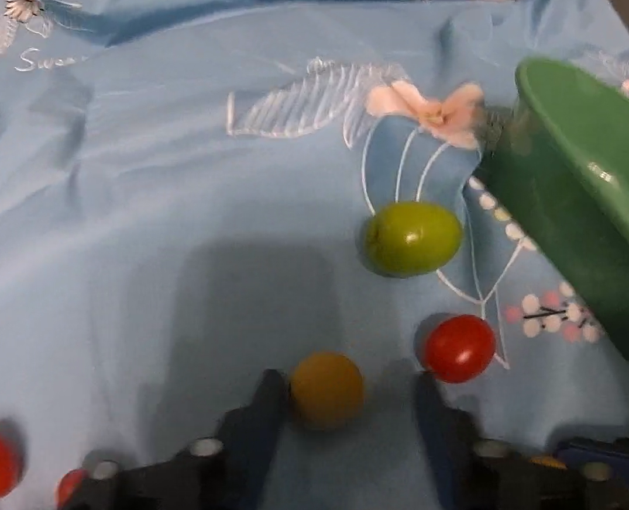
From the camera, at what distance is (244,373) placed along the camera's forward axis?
127 mm

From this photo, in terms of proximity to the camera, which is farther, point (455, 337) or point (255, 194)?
point (255, 194)

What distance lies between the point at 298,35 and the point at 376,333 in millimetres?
292

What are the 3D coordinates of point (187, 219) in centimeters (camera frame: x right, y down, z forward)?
(-6.0, -1.7, 16.3)

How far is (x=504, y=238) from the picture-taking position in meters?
0.138

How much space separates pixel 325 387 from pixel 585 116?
10.39 inches

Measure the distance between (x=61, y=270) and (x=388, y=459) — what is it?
0.547 feet

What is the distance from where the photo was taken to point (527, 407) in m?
0.115

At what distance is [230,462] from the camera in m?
0.072

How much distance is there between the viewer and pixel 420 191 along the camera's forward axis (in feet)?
0.538

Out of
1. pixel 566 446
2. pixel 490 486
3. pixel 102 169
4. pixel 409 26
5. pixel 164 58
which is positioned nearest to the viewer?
pixel 490 486

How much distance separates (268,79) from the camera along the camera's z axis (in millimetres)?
239

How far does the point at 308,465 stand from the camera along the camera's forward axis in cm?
10.9

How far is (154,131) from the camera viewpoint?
0.532 feet

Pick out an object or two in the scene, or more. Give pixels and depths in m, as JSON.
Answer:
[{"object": "light blue floral cloth", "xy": [131, 212], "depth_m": 0.159}, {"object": "green fruit", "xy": [413, 239], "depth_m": 0.139}, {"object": "yellow-orange fruit", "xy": [327, 389], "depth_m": 0.107}, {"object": "red tomato", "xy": [460, 348], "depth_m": 0.119}]

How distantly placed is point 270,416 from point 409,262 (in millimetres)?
85

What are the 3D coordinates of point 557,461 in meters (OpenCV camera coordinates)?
(0.085, 0.073, 0.090)

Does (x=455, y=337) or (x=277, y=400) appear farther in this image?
(x=455, y=337)
